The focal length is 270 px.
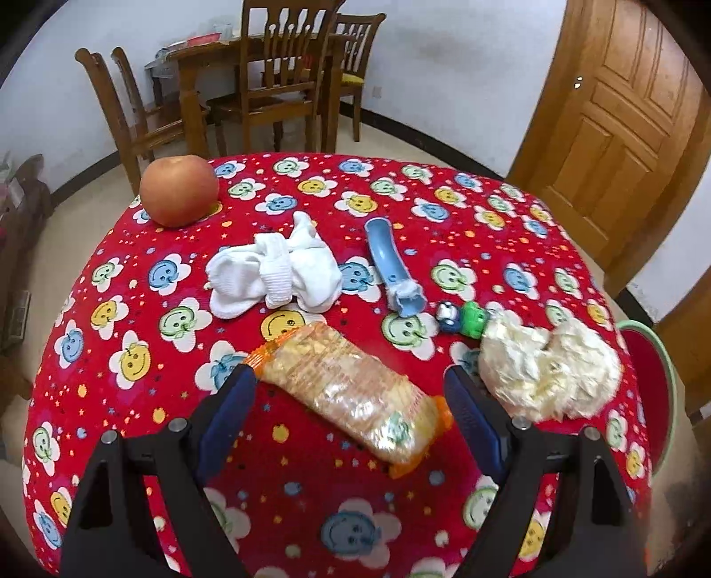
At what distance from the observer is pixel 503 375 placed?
0.385 feet

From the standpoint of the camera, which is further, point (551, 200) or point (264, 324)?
point (551, 200)

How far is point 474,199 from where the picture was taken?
0.280 m

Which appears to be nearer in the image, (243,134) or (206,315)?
(206,315)

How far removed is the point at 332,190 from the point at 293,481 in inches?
9.51

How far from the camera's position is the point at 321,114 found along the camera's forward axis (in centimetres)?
119.4

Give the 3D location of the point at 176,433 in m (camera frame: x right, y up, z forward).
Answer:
(-0.052, -0.041, 0.061)

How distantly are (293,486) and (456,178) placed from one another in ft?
1.138

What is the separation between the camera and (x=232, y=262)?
13.9 cm

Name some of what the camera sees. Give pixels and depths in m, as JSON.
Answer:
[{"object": "orange cracker packet", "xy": [351, 391], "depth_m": 0.121}, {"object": "apple", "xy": [180, 191], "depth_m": 0.182}, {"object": "blue tube", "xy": [391, 267], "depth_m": 0.185}, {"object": "small green toy", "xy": [462, 318], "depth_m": 0.162}, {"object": "red smiley tablecloth", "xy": [133, 311], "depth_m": 0.150}]

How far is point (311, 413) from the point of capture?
131mm

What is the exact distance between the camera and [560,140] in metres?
1.064

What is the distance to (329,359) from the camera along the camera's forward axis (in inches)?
5.15

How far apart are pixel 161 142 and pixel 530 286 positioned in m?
1.245

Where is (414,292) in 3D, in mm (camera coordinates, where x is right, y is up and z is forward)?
(38, 1, 165)

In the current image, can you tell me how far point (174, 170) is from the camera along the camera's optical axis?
6.95 inches

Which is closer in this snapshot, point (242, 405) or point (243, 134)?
point (242, 405)

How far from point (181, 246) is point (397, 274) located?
0.173 m
